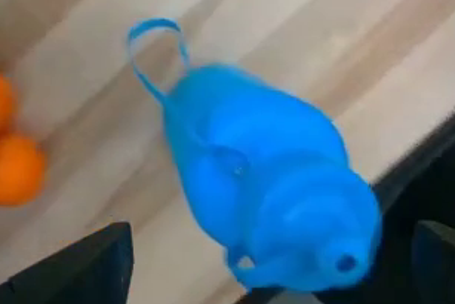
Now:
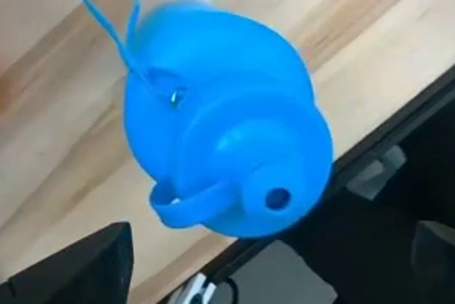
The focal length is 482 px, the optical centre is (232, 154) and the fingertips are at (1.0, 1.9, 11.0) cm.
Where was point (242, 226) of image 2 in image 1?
[311, 284]
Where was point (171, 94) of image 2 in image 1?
[233, 168]
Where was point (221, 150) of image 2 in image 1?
[289, 223]
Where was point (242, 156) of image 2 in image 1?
[309, 229]
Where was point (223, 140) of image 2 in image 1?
[290, 214]
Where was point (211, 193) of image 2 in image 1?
[285, 259]
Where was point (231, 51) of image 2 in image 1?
[280, 129]
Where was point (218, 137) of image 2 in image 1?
[286, 212]
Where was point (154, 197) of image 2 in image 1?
[229, 261]
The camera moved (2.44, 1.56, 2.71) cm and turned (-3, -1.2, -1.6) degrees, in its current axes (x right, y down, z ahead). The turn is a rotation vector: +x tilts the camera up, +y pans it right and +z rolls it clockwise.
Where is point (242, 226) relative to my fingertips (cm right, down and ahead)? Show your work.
Match in image 1: (311, 284)
Lens distortion: small
Without the rotation = (311, 284) rotated by (3, 1.2, 1.6) degrees = (317, 260)
Parallax in x = 317 - 242 = 75 px
Pixels from centre = 317 - 232 = 85 px
Depth = (focal length * move right - pixels from centre * move ahead) / parallax = (482 * 2.44 - 85 * 2.71) / 75 = (1176.08 - 230.35) / 75 = 945.73 / 75 = 12.6 cm
Right of the camera = (x - centre x) * depth / focal length = (242 - 232) * 12.6 / 482 = 0.3 cm
Down from the camera = (y - centre y) * depth / focal length = (226 - 154) * 12.6 / 482 = 1.9 cm
Offset = (right, down, depth) - fingertips = (0.3, 1.9, 12.6) - (1.0, 1.9, 11.0) = (-0.7, 0.0, 1.6) cm
Would closing now pinch that exact spot? no
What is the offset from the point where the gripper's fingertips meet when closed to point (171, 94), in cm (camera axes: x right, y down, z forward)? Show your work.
Match in image 1: (233, 168)
Lens distortion: small
Without the rotation = (233, 168) rotated by (3, 1.2, 1.6) degrees = (243, 143)
Parallax in x = 243 - 171 = 72 px
Pixels from centre = 243 - 232 = 11 px
Depth = (focal length * move right - pixels from centre * move ahead) / parallax = (482 * 2.44 - 11 * 2.71) / 72 = (1176.08 - 29.81) / 72 = 1146.27 / 72 = 15.9 cm
Right of the camera = (x - centre x) * depth / focal length = (171 - 232) * 15.9 / 482 = -2.0 cm
Down from the camera = (y - centre y) * depth / focal length = (94 - 154) * 15.9 / 482 = -2.0 cm
Offset = (right, down, depth) - fingertips = (-2.0, -2.0, 15.9) - (1.0, 1.9, 11.0) = (-3.0, -3.9, 4.9) cm
Would closing now pinch that exact spot? no
